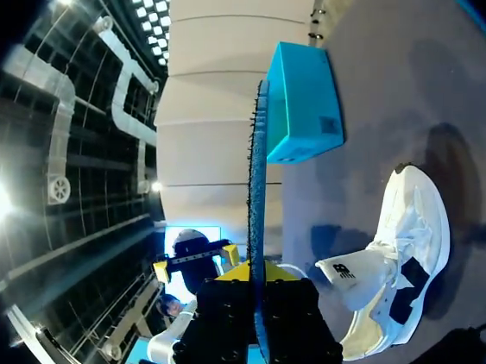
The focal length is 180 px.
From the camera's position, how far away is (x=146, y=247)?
575.6cm

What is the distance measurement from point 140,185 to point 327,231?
644.5 cm

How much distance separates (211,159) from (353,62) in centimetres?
170.1

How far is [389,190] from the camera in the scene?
181 millimetres

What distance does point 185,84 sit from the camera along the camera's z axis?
1.892 m

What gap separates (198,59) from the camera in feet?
5.972

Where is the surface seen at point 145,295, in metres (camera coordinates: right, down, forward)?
(-3.761, 4.088, 5.075)

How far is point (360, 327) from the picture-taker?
0.163 meters

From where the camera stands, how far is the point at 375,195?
269mm

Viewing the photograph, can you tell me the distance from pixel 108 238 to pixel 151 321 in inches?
156.76

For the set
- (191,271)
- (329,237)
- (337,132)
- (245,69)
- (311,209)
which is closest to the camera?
(191,271)

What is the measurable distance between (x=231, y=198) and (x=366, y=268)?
1877mm

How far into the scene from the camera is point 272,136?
0.737 meters

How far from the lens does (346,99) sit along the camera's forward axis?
1.122 ft

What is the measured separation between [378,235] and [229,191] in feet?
5.988

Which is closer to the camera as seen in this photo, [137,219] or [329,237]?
[329,237]

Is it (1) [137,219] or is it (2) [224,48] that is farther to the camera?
(1) [137,219]

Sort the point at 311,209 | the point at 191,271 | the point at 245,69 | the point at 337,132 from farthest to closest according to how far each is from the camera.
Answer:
1. the point at 245,69
2. the point at 311,209
3. the point at 337,132
4. the point at 191,271

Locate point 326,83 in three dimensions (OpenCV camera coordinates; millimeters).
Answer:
(204, -254, 377)

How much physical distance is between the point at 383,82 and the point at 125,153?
608.9 centimetres

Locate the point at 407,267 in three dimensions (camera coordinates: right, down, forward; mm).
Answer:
(185, 95, 125)

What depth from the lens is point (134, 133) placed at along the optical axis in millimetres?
5083

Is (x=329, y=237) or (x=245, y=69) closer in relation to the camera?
(x=329, y=237)
